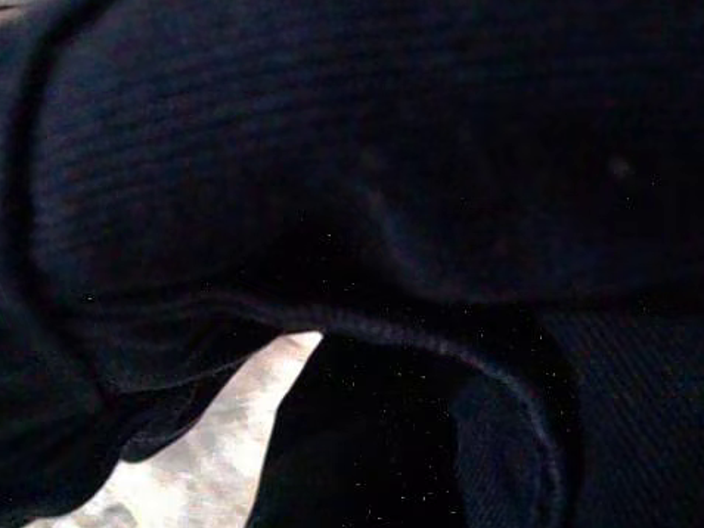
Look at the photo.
- 3D distance between point (384, 334) and point (61, 49): 3.9 cm
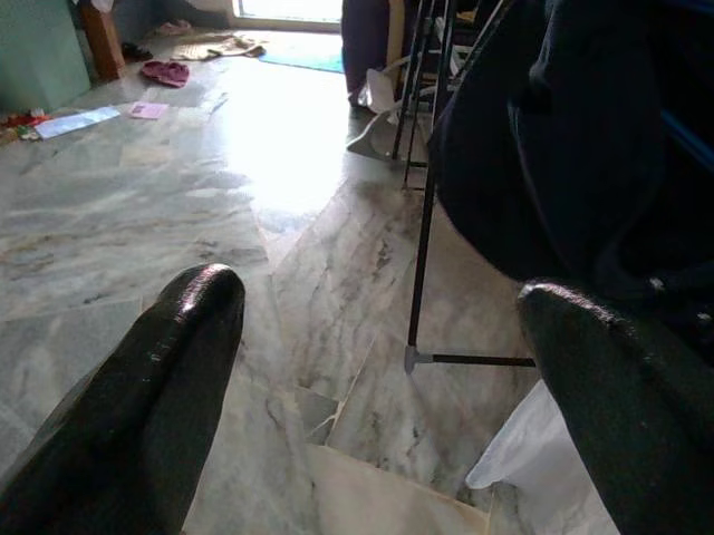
- 3D distance between point (113, 375) and point (75, 262): 126.1 cm
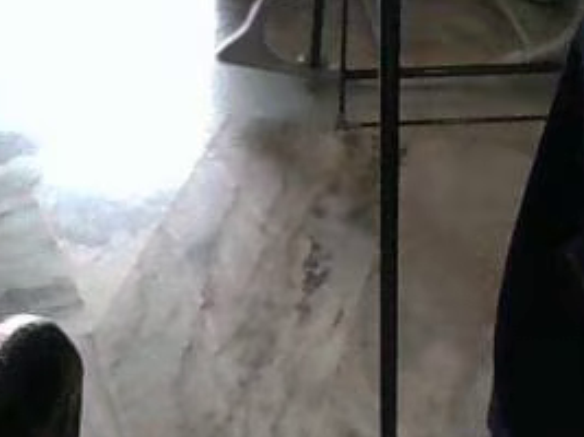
- 3D distance between point (182, 154) and point (427, 348): 53.0 cm
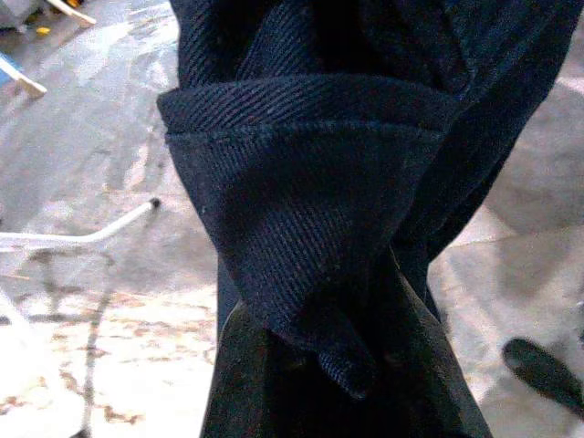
- 3D distance between point (537, 416) and point (318, 114): 82.3 cm
